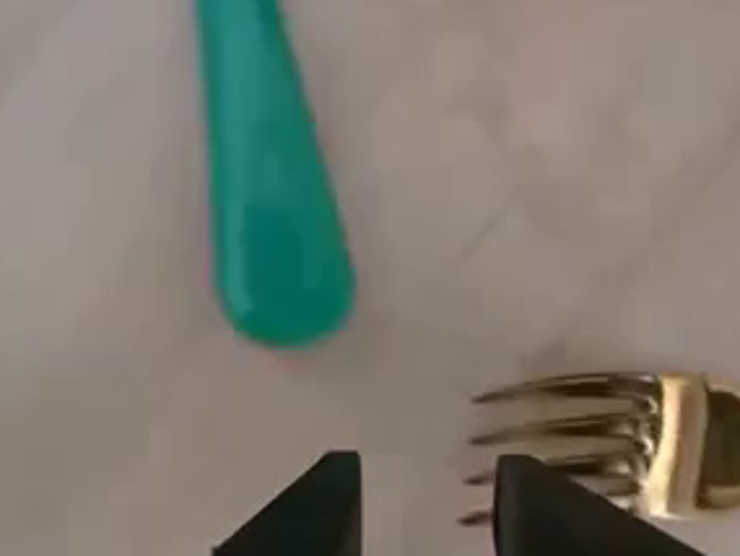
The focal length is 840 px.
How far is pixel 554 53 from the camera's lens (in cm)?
15.5

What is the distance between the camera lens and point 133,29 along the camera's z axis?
0.142 meters

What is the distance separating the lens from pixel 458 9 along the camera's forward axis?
152 millimetres

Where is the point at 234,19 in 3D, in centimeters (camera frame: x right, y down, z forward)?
(-2.3, -4.2, 14.2)

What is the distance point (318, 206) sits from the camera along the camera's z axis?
14.3 centimetres

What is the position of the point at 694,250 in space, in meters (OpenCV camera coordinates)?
(0.060, -0.005, 0.160)

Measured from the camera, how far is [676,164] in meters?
0.159

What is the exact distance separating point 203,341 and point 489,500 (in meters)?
0.059

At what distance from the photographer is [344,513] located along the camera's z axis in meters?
0.087

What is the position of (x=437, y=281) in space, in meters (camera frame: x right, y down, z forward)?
(0.012, 0.001, 0.151)

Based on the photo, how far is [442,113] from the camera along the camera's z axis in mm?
151

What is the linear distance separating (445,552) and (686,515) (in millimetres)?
46

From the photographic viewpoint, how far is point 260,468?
145 mm

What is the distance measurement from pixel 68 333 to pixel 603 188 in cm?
9.8

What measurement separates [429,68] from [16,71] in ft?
0.229

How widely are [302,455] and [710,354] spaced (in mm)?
79

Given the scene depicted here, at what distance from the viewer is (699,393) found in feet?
0.520

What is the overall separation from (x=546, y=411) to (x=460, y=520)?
0.083 feet
